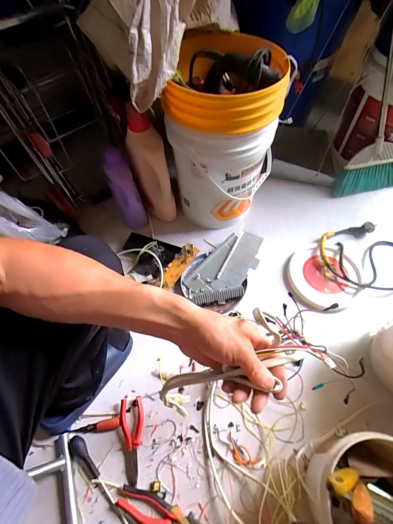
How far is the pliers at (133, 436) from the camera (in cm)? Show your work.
Edge pixels: (125, 401), (132, 487)
Real size parallel to the image plane ≈ 20.0 cm
Size in pixels = √((132 - 125)² + (487 - 401)²) = 86 px
Focal length ≈ 270 px
Distance = focal length × real size / size in pixels = 270 × 20.0 / 86 = 62.8 cm
